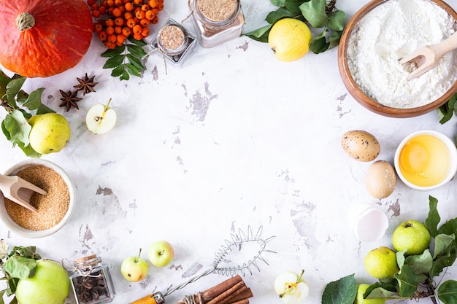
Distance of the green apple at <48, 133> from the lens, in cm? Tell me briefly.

The distance from the camera to the green apple at <48, 133> is 105.1 cm.

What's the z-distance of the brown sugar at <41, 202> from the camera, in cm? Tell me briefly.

The brown sugar at <41, 202> lies at roughly 107.6 cm from the camera.

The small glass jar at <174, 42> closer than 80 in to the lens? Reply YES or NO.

YES

